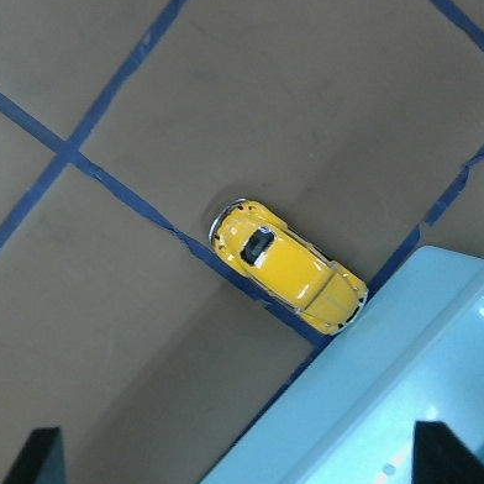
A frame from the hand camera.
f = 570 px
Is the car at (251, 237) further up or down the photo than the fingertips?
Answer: up
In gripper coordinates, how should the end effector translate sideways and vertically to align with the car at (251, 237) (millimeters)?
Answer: 27 right, 33 up
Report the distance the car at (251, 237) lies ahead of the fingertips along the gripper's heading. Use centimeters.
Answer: 22.9
